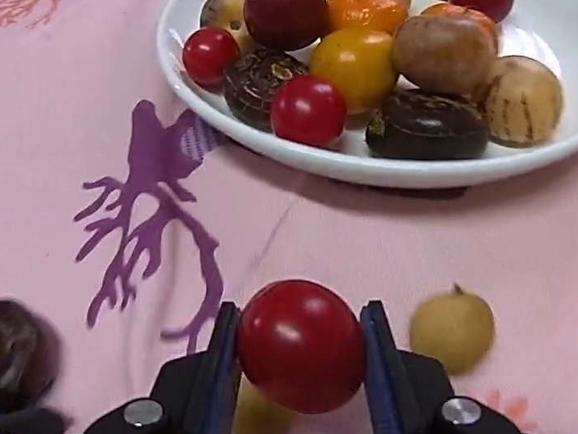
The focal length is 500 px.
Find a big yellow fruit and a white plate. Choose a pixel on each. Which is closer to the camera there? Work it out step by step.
Big yellow fruit: at (353, 60), depth: about 20.2 cm
White plate: at (557, 26), depth: about 26.8 cm
Compare the depths: 20.2 < 26.8
Answer: big yellow fruit
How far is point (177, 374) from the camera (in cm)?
9.0
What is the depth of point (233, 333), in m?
0.11
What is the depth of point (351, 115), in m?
0.22
